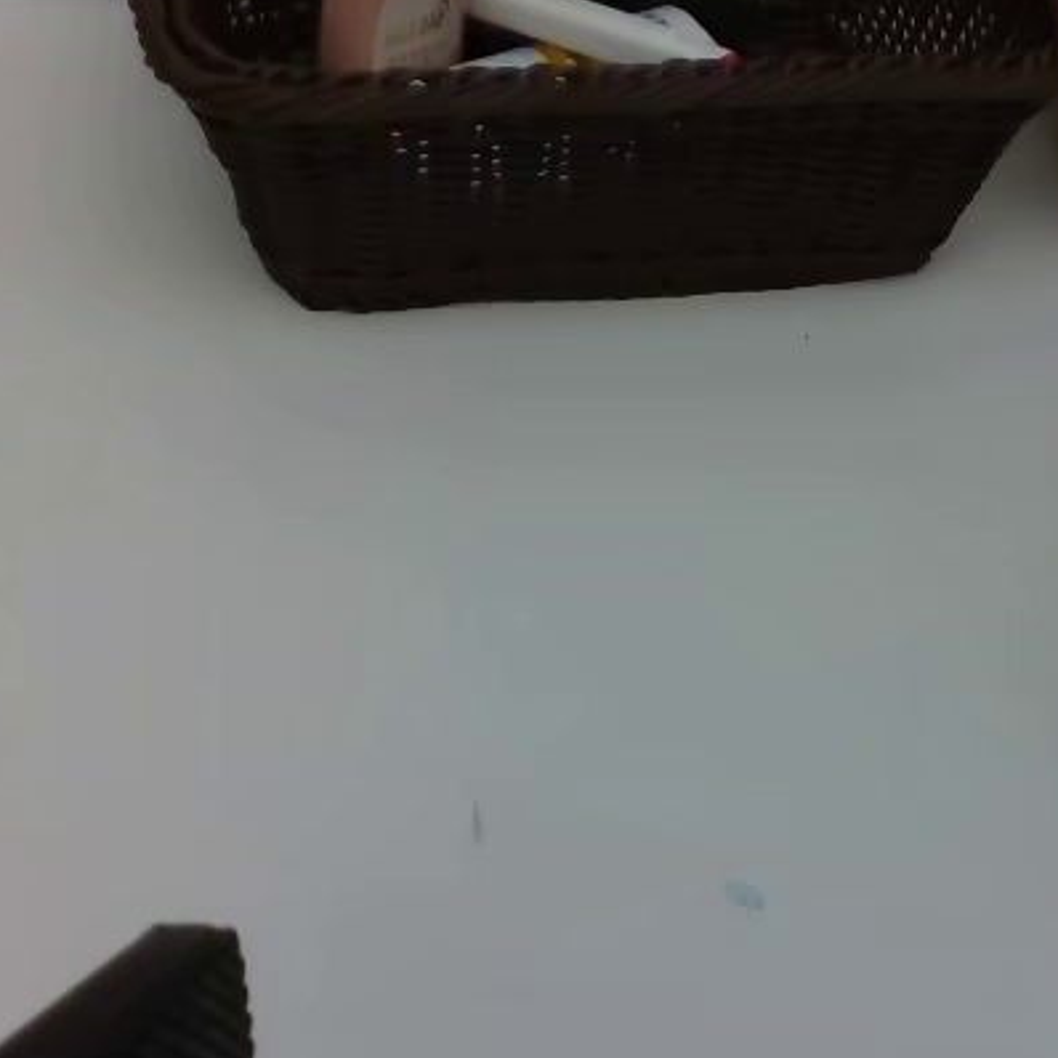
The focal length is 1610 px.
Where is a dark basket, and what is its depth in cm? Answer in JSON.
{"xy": [830, 160], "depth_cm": 52.2}
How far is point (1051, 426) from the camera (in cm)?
56.3
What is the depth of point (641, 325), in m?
0.56
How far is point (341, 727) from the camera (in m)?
0.43
